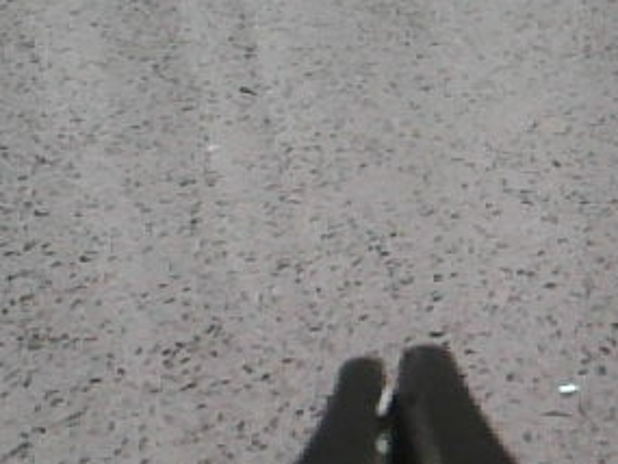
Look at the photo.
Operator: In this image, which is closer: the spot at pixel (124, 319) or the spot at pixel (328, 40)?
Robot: the spot at pixel (124, 319)
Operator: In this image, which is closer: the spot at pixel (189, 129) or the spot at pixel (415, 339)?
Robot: the spot at pixel (415, 339)
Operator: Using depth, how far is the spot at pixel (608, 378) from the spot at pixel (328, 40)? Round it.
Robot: 18 cm
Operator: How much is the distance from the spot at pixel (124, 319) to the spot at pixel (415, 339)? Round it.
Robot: 6 cm
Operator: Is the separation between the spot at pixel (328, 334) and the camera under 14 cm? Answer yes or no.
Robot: no
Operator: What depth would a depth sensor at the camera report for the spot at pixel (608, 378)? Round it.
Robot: 22 cm
